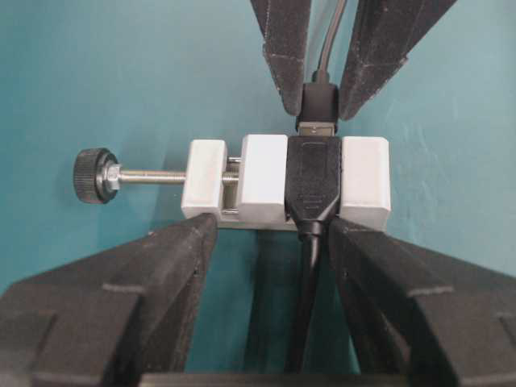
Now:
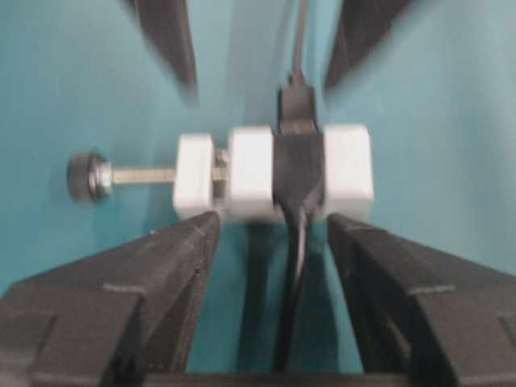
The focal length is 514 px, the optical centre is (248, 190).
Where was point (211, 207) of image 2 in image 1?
moved
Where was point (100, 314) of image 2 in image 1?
on the gripper
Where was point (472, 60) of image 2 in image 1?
out of view
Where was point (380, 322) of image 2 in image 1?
on the gripper
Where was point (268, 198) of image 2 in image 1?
moved
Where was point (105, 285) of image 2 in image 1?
on the gripper
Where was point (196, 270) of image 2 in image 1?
on the gripper
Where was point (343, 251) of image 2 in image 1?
on the gripper
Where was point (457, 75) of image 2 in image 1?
out of view
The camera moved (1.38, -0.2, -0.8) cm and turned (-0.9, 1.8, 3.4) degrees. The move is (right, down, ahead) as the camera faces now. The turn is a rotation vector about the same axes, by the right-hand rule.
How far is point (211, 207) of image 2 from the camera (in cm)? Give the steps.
Same point in image 1: it moved, so can't triangulate
Depth ≈ 16.5 cm
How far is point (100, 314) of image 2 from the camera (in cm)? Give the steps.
Same point in image 1: it moves with the camera, so can't triangulate
Depth ≈ 8.8 cm
